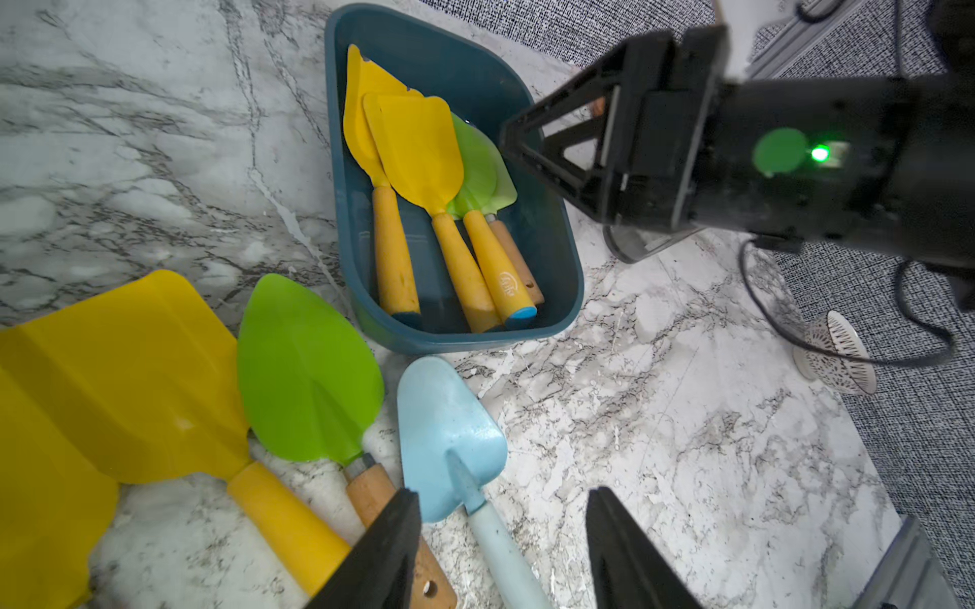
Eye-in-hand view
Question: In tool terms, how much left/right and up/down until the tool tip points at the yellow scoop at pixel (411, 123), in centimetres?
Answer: 6.6 left, 8.9 up

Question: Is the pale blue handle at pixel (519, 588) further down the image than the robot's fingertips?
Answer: yes

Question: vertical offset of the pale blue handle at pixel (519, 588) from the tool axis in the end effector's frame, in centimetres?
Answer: 12.8 down

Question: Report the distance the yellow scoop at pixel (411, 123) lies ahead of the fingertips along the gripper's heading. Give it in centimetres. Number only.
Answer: 23.3

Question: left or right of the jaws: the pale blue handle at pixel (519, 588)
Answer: right

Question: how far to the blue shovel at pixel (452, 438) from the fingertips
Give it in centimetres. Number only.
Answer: 12.3

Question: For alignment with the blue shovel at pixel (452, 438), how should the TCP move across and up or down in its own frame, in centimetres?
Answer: 2.8 left, 7.5 down

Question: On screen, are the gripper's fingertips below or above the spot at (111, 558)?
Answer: above

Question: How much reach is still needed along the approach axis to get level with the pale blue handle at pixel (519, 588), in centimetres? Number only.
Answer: 4.2

